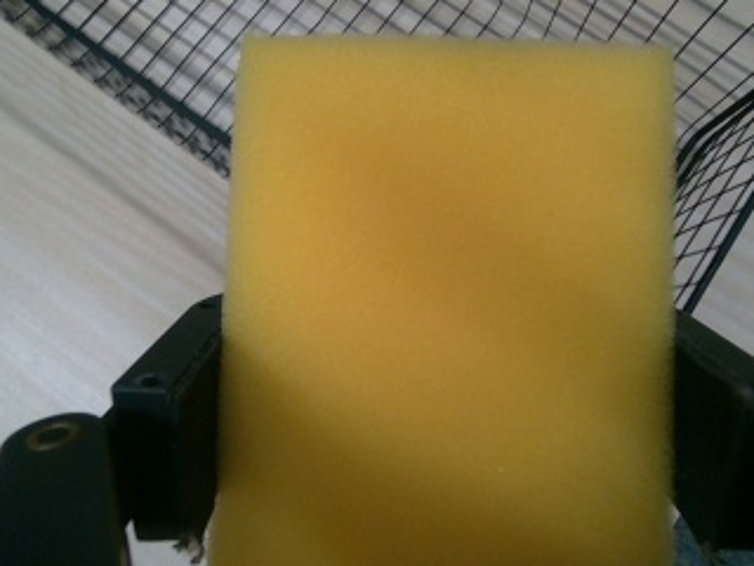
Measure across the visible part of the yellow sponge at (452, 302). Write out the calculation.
Real size ≈ 6.6 cm
Edge pixels: (225, 300), (670, 305)
Size in pixels = √((670 - 225)² + (305 - 300)²) = 445 px
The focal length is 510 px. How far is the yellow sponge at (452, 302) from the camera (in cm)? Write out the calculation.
Distance from the camera = focal length · real size / size in pixels = 510 · 6.6 / 445 = 7.6 cm
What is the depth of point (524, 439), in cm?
7.4
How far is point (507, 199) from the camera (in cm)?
7.5
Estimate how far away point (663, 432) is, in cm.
7.6
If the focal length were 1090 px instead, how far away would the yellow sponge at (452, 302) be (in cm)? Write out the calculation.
Distance from the camera = focal length · real size / size in pixels = 1090 · 6.6 / 445 = 16.2 cm
